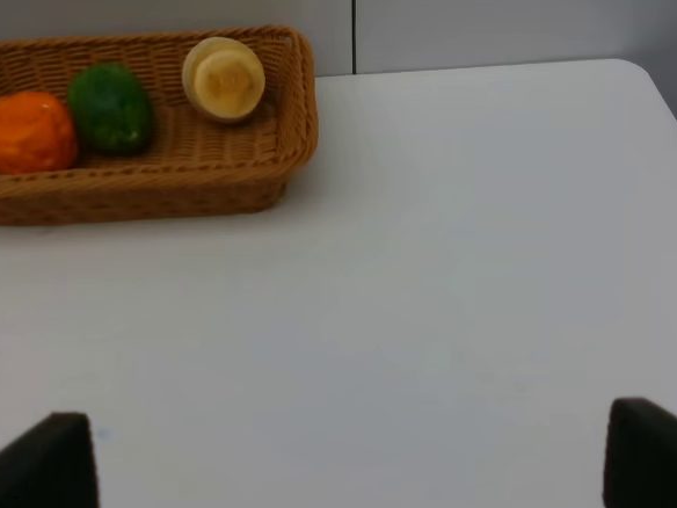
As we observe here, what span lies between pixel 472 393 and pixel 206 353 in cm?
17.2

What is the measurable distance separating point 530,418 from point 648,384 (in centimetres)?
7.9

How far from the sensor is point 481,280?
19.78 inches

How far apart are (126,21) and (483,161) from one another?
1.107 feet

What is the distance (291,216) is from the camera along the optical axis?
55.0 centimetres

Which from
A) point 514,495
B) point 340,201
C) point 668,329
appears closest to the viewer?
point 514,495

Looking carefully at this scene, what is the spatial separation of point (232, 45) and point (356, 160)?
0.138 m

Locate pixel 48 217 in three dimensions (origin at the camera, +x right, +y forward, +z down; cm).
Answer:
(-21.8, 53.3, -2.7)

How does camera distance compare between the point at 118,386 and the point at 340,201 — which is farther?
the point at 340,201

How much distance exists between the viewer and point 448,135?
2.027 ft

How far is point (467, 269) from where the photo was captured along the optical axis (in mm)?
509

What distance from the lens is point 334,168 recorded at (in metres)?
0.589

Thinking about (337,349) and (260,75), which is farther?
(260,75)

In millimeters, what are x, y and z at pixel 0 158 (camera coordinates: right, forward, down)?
(-249, 522, -70)

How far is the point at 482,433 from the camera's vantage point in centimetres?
41.9

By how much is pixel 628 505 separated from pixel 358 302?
1.267 ft

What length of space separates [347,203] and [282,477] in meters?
0.233

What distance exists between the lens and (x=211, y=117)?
0.601 m

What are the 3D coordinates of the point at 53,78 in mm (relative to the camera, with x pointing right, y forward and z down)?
(-248, 618, -153)

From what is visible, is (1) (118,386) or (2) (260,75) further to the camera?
(2) (260,75)

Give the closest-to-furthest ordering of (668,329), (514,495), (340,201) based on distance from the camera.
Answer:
(514,495), (668,329), (340,201)

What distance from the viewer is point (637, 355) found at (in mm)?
456

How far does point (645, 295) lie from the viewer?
490 millimetres
